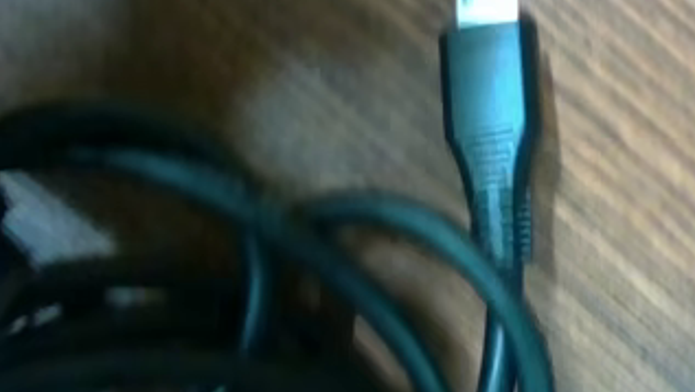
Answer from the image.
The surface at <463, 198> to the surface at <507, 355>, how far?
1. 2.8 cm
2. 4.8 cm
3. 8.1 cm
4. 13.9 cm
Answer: 1
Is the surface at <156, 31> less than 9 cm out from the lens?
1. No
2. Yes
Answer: 1
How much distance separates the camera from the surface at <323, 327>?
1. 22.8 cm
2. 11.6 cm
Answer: 2
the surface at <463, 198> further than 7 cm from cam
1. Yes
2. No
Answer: 1
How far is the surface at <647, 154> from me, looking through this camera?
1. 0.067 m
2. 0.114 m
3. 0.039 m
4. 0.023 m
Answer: 2
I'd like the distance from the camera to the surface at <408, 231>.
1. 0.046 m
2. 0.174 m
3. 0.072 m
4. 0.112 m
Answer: 4
